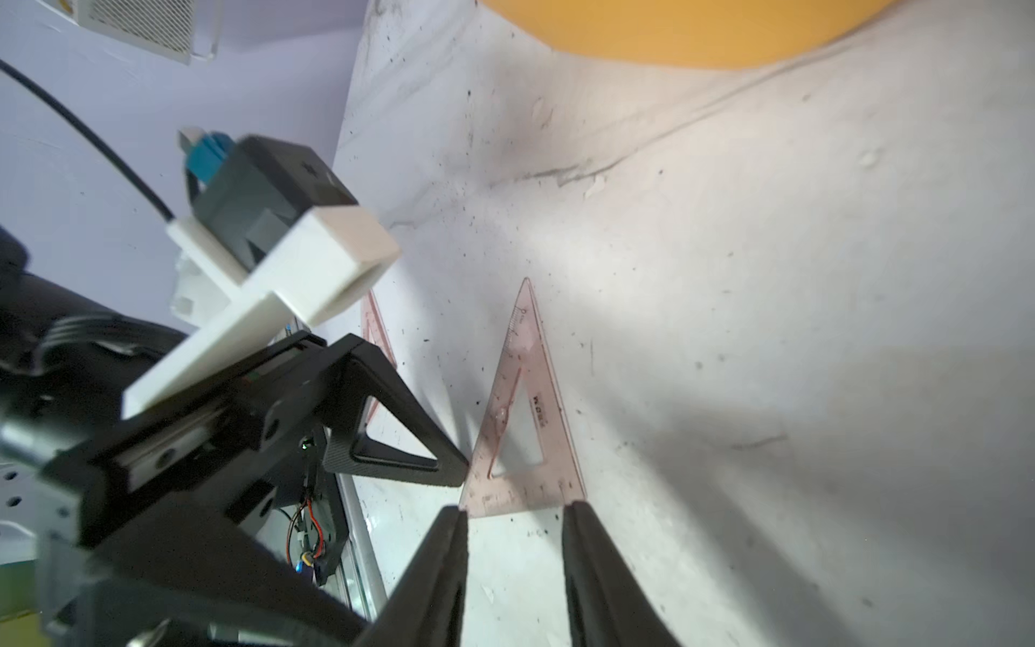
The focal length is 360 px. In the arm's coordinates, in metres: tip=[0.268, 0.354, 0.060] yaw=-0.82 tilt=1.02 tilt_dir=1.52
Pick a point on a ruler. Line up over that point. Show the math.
Ruler: at (544, 486)
Where the gripper would land: (610, 493)
Offset right in the image ≈ -0.031 m
Offset up in the image ≈ -0.004 m
Image right, in the arm's axes = (cos(yaw), sin(yaw)) = (cos(-0.82), sin(-0.82)) = (0.682, -0.731)
Image up, in the arm's axes = (-sin(yaw), cos(yaw)) = (0.731, 0.682)
Move = offset right × image right + offset up × image up = -0.031 × (0.682, -0.731) + (-0.004) × (0.731, 0.682) = (-0.024, 0.020) m
Goal = tip + move = (0.268, 0.354) + (-0.024, 0.020) = (0.244, 0.374) m
Length of the move = √((-0.024)² + 0.020²) = 0.031 m
Already lined up (within 0.02 m)? 0.031 ≥ 0.02, so no
